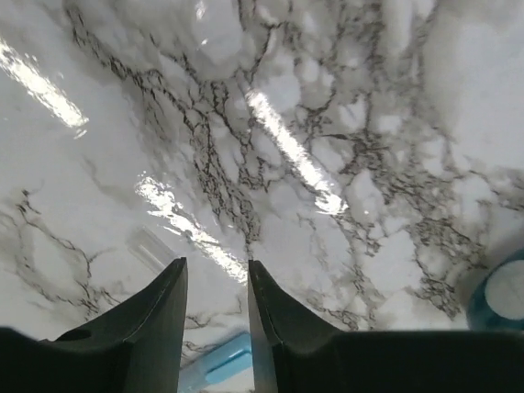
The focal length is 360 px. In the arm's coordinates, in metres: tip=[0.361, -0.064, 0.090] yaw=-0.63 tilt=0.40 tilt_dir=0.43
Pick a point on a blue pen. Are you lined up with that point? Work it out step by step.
Blue pen: at (228, 358)
Spot straight below the gripper: (196, 197)
Offset right in the image ≈ 0.016 m
Offset up in the image ≈ -0.127 m
Image right, in the arm's axes = (cos(yaw), sin(yaw)) = (cos(-0.63), sin(-0.63)) = (0.808, -0.589)
Image up, in the arm's axes = (-sin(yaw), cos(yaw)) = (0.589, 0.808)
Move = offset right · image right + offset up · image up = 0.016 · (0.808, -0.589) + (-0.127) · (0.589, 0.808) = (-0.062, -0.112) m
Goal = tip + move = (0.361, -0.064) + (-0.062, -0.112) = (0.299, -0.176) m
Length of the move = √((-0.062)² + (-0.112)²) = 0.128 m
Lined up (within 0.02 m)? 0.128 ≥ 0.02, so no
